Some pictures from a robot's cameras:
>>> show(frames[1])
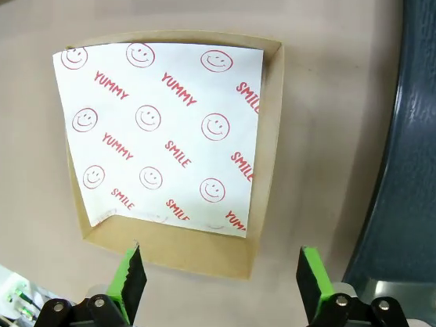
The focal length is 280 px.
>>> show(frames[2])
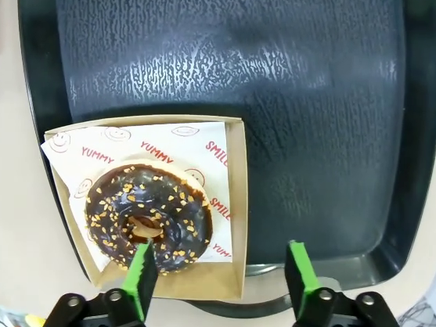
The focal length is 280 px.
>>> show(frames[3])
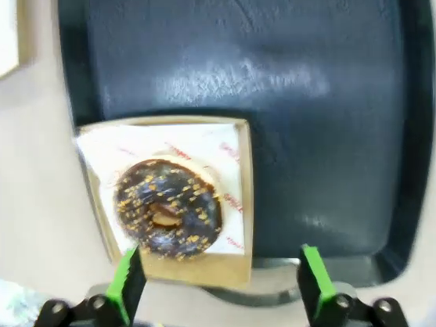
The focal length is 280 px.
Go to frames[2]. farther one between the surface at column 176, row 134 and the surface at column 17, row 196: the surface at column 17, row 196
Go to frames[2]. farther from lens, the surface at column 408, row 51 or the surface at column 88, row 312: the surface at column 408, row 51
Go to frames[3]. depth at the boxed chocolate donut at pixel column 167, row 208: 22.2 cm
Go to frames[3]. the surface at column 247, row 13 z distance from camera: 18.9 cm
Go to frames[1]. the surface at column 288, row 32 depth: 15.4 cm
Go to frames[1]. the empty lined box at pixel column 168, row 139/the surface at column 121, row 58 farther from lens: the empty lined box at pixel column 168, row 139
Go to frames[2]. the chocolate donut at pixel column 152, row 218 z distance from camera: 17.9 cm
